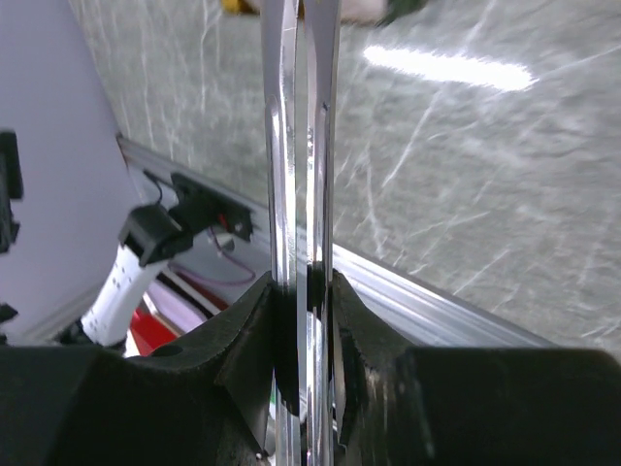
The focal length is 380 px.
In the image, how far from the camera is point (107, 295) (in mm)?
615

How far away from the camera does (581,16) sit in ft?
0.740

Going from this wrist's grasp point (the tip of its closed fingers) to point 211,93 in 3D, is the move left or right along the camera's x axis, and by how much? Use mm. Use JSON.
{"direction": "left", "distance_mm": 135}

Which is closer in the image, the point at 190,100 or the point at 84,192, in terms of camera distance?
the point at 190,100

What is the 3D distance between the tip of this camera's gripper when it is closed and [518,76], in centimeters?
22.4

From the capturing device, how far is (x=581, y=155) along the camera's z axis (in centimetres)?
26.4

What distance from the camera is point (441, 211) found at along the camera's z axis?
366mm

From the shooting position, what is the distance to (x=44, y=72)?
2.106 ft

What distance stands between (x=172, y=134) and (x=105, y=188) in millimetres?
290

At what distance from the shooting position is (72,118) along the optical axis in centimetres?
70.4

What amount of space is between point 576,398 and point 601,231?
316 millimetres

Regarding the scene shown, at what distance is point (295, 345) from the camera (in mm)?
115

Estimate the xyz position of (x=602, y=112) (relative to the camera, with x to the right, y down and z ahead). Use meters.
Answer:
(0.184, -0.077, 0.243)

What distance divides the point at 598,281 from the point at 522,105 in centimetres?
15.5

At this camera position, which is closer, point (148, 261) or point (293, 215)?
point (293, 215)

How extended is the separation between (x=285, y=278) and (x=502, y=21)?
24.7cm

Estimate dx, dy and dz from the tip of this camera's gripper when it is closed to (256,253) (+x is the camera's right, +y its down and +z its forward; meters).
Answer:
(-0.098, 0.020, 0.502)

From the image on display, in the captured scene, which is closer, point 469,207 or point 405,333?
point 469,207

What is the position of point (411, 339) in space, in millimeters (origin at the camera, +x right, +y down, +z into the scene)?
(124, 141, 499)

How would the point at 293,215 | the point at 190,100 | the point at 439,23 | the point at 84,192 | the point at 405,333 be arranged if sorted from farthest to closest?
the point at 84,192, the point at 190,100, the point at 405,333, the point at 439,23, the point at 293,215

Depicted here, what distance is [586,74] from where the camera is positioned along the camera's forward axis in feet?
0.782

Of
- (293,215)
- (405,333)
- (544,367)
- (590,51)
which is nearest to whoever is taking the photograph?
(544,367)

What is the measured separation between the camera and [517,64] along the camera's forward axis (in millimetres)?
260

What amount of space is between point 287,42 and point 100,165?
2.698 ft

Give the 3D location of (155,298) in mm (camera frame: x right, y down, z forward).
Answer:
(-448, 185, 1052)

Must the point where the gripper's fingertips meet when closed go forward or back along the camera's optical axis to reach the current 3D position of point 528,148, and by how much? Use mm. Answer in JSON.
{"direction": "forward", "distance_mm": 135}
